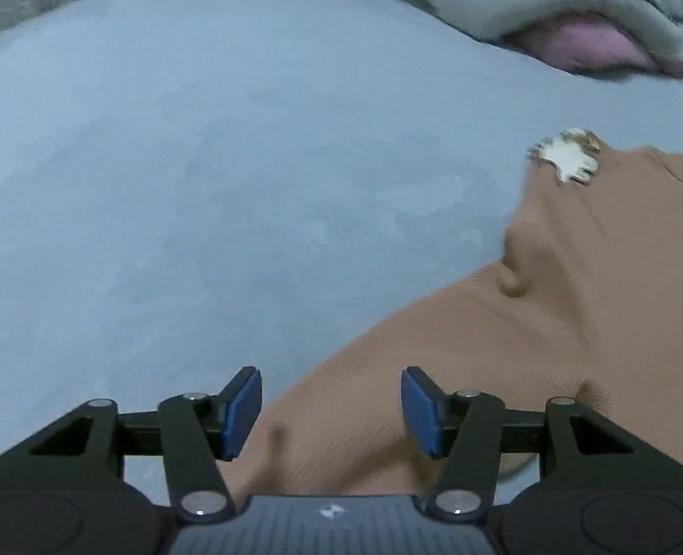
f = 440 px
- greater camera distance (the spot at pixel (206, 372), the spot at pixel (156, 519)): the spot at pixel (206, 372)
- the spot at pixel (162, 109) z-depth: 0.388 meters
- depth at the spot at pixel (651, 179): 0.322 meters
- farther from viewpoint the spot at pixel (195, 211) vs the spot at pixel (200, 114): the spot at pixel (200, 114)
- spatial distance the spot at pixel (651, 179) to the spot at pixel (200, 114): 0.434 meters
